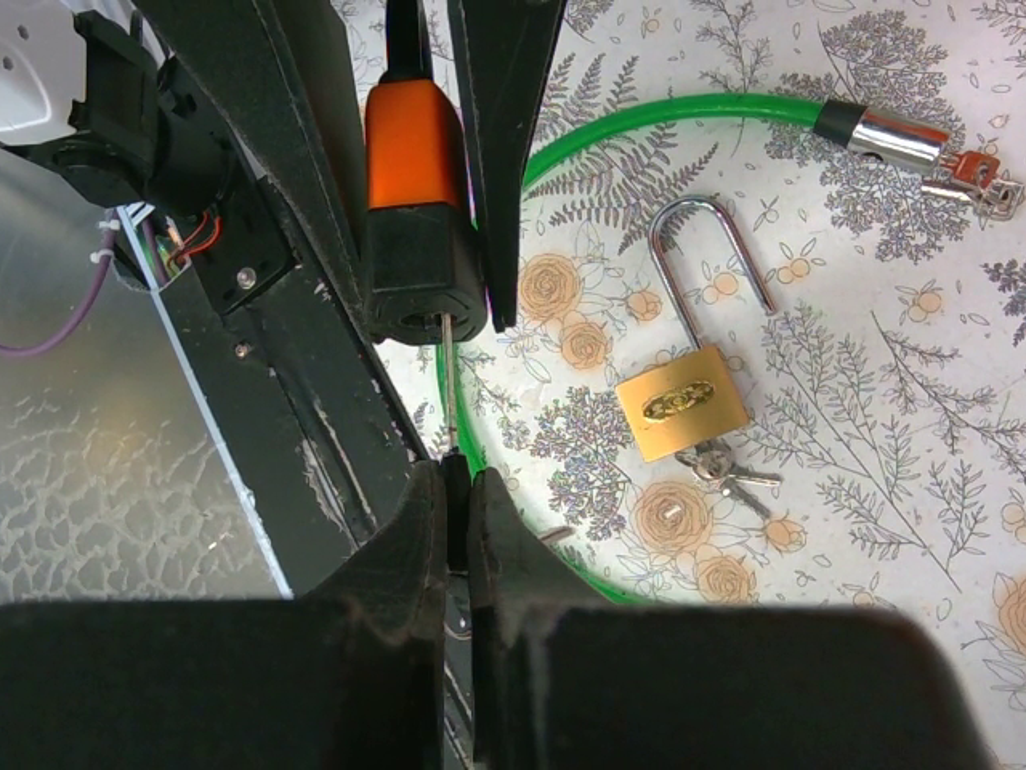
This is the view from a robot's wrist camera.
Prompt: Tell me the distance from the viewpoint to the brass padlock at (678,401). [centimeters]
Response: 35.8 cm

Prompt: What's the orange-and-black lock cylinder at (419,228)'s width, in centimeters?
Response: 1.9 cm

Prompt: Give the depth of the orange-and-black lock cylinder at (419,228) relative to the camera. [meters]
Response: 0.122 m

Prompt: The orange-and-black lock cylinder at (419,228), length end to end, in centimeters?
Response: 5.0 cm

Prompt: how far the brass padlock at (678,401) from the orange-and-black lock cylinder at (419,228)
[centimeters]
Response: 26.6 cm

